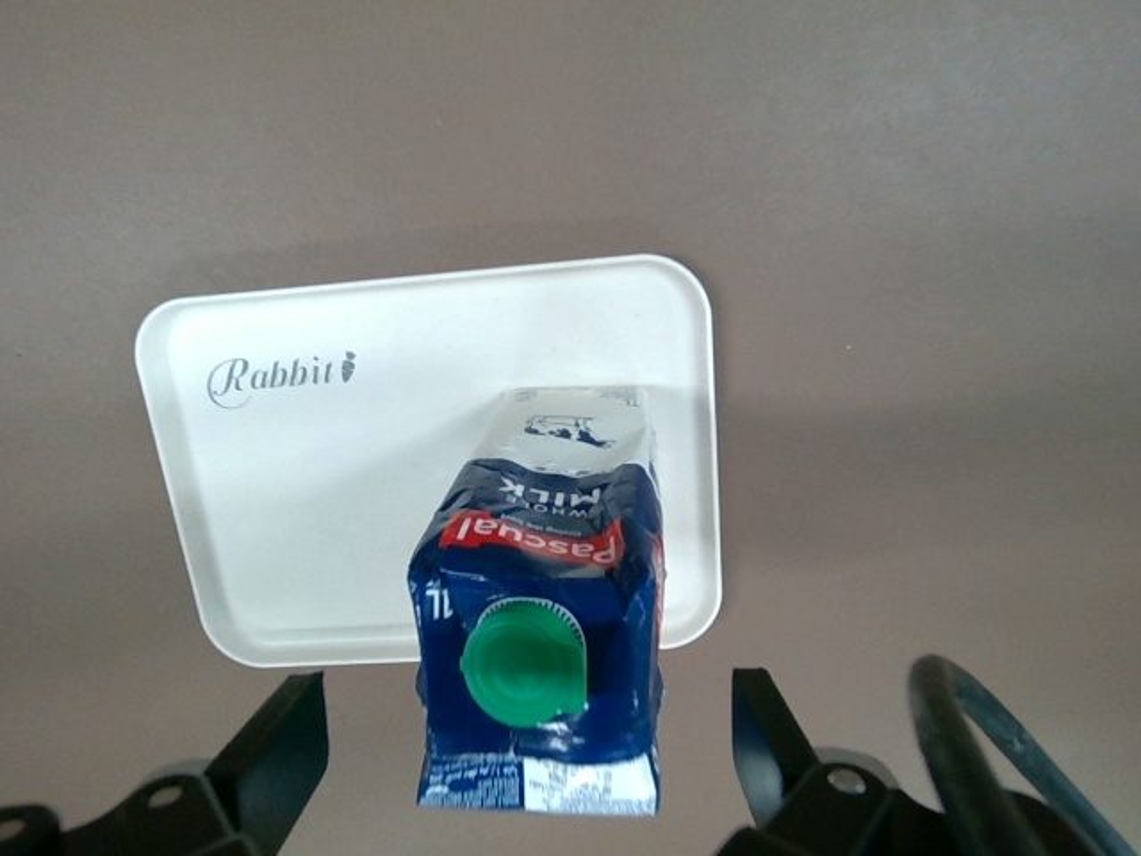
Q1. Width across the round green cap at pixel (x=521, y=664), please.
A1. 1.2 inches

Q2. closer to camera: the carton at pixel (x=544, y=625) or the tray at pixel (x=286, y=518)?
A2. the carton

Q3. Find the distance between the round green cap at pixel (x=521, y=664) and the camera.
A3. 6.8 inches

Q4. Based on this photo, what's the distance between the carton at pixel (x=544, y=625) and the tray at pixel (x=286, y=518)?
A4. 10.5 inches

